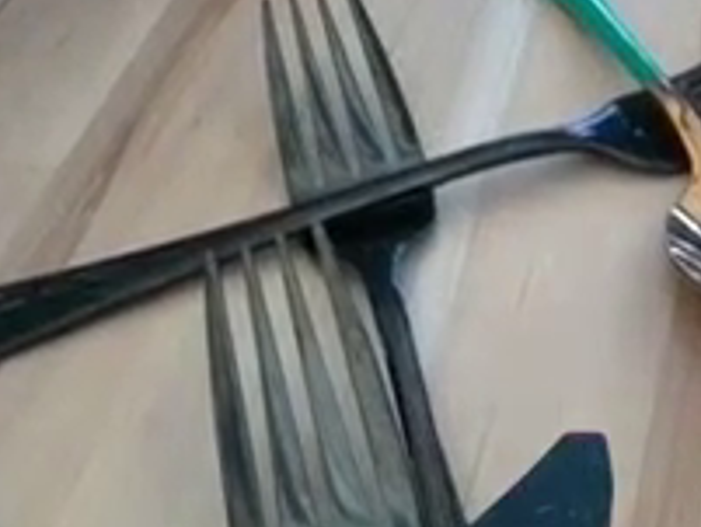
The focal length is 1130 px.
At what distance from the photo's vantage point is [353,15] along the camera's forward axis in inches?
10.31

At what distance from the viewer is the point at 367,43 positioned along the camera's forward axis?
25.2 cm

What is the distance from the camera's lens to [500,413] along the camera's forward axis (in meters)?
0.176

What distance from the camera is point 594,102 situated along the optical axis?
0.222 m

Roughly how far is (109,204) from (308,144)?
0.133 feet

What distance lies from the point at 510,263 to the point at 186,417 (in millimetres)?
60

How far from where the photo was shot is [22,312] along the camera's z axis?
0.216 metres

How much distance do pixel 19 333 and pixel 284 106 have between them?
0.070 m

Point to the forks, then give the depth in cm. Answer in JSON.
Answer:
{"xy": [353, 326], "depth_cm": 19.6}

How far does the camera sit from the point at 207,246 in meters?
0.216

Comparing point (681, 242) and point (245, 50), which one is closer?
point (681, 242)

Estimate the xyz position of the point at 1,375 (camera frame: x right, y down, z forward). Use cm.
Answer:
(-5.9, 2.0, 21.0)

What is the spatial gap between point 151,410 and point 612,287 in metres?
0.079

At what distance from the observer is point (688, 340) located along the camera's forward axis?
17.6cm

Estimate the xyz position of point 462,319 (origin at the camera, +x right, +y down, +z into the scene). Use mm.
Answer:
(19, 9, 192)

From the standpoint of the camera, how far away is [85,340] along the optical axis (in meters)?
0.211

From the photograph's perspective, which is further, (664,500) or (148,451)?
(148,451)

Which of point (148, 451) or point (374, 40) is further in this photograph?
point (374, 40)
